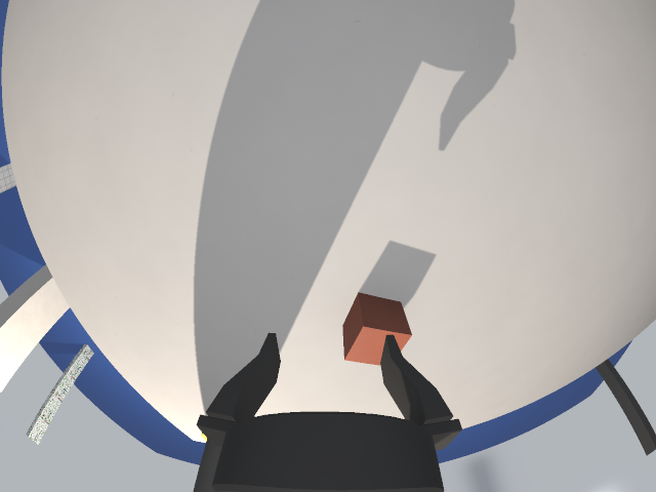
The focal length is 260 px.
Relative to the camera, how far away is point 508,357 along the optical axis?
27.1 centimetres

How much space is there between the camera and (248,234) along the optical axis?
0.191 m

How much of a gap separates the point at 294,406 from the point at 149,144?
1.152 feet

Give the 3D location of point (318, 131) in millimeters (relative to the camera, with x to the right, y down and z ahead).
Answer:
(-6, -75, 157)

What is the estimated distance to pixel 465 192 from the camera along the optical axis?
6.84 inches

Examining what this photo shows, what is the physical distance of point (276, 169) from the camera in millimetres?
169

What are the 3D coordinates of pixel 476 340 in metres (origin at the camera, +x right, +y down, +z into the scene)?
(0.170, 0.109, 0.250)

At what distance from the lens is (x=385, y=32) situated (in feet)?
0.408

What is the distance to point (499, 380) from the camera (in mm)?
300

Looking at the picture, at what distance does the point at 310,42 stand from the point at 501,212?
0.194 m

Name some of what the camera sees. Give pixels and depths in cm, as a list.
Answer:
- cube (373,328): 17.9 cm

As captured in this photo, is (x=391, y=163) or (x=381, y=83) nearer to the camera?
(x=381, y=83)

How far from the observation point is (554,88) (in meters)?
0.127

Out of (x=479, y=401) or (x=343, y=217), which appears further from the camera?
(x=479, y=401)

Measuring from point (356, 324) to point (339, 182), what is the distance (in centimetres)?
10.8

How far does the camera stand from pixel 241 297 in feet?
0.720

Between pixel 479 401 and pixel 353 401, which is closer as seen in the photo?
pixel 353 401

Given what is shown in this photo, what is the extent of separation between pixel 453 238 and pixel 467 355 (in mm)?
169
